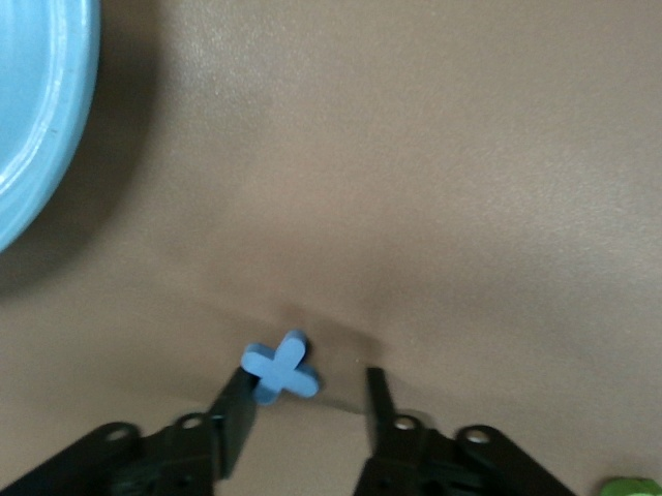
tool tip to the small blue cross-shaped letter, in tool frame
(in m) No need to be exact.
Left: 0.01 m, then up: 0.02 m, then back: 0.02 m
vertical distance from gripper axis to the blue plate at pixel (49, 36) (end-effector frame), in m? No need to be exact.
Up: 0.13 m
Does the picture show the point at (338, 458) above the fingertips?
No
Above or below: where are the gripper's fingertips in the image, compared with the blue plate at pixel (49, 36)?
Below
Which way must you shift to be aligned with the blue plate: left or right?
Left
